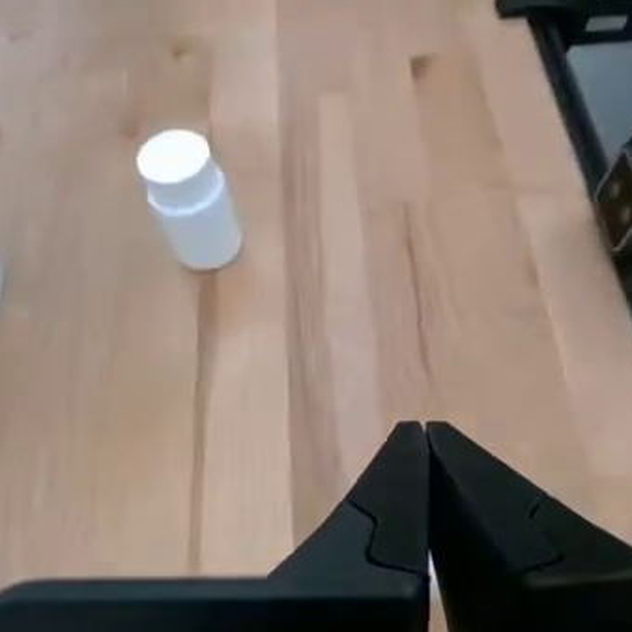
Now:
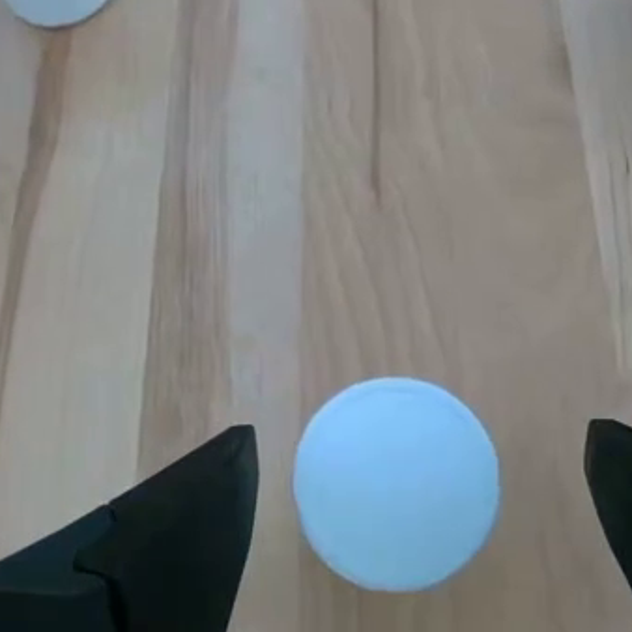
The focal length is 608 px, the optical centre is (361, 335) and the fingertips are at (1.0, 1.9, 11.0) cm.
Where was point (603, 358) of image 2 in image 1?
[580, 460]
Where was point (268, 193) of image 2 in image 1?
[357, 375]
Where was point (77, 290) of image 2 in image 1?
[241, 442]
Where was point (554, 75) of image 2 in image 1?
[529, 285]
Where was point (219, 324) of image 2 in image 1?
[337, 458]
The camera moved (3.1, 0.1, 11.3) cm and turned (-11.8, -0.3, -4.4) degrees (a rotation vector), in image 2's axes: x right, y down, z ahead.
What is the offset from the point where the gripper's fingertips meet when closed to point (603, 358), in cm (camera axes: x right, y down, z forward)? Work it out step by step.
In image 1: (580, 460)
Lens distortion: small
Without the rotation = (580, 460) rotated by (11.8, 0.3, 4.4) degrees = (573, 349)
Shift in x = 573 - 603 = -30 px
Pixels from centre = 573 - 361 = 212 px
Depth = (focal length * move right - pixels from centre * move ahead) / shift = (608 * 3.1 - 212 * 11.3) / (-30) = (1884.8 - 2395.6) / (-30) = -510.8 / (-30) = 17.0 cm
Right of the camera = (x - centre x) * depth / focal length = (603 - 361) * 17.0 / 608 = 6.8 cm
Down from the camera = (y - centre y) * depth / focal length = (358 - 335) * 17.0 / 608 = 0.6 cm
From the fingertips = (right, down, depth) - fingertips = (6.8, 0.6, 17.0) - (1.0, 1.9, 11.0) = (5.8, -1.3, 6.0) cm
Between the fingers? no
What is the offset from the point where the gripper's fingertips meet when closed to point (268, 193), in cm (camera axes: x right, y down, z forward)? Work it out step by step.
In image 1: (357, 375)
Lens distortion: small
Without the rotation = (357, 375) rotated by (11.8, 0.3, 4.4) degrees = (362, 249)
Shift in x = 362 - 268 = 94 px
Pixels from centre = 362 - 361 = 1 px
Depth = (focal length * move right - pixels from centre * move ahead) / shift = (608 * 3.1 - 1 * 11.3) / 94 = (1884.8 - 11.3) / 94 = 1873.5 / 94 = 19.9 cm
Right of the camera = (x - centre x) * depth / focal length = (268 - 361) * 19.9 / 608 = -3.0 cm
Down from the camera = (y - centre y) * depth / focal length = (193 - 335) * 19.9 / 608 = -4.6 cm
From the fingertips = (right, down, depth) - fingertips = (-3.0, -4.6, 19.9) - (1.0, 1.9, 11.0) = (-4.0, -6.5, 8.9) cm
Between the fingers? no
